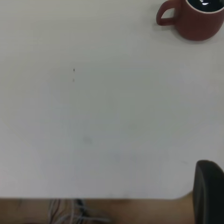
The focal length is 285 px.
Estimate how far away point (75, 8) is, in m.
0.58
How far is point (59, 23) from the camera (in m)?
0.57
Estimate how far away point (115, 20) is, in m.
0.57
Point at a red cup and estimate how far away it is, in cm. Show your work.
Position in the image: (198, 19)
Opposite edges: (156, 20), (223, 20)
Size in pixels = 223 − 156 = 67 px
True size ≈ 11.8 cm
Depth = focal length × true size ÷ size in pixels = 285 × 11.8 ÷ 67 = 50.2 cm
